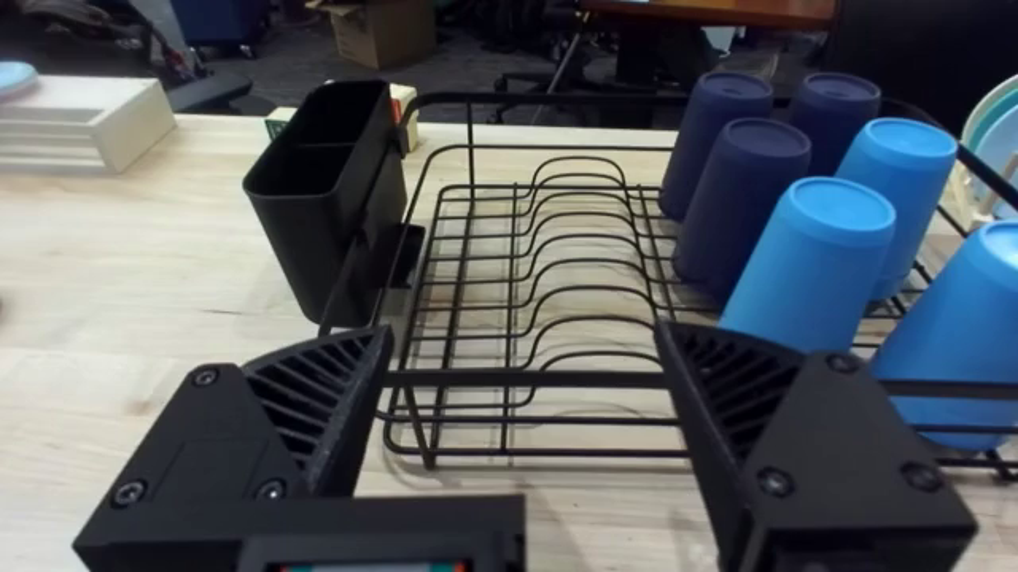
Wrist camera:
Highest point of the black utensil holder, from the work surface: 5.1 inches
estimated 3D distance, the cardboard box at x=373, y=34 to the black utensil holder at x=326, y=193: 117.6 inches
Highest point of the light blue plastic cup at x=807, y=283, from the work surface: 4.9 inches
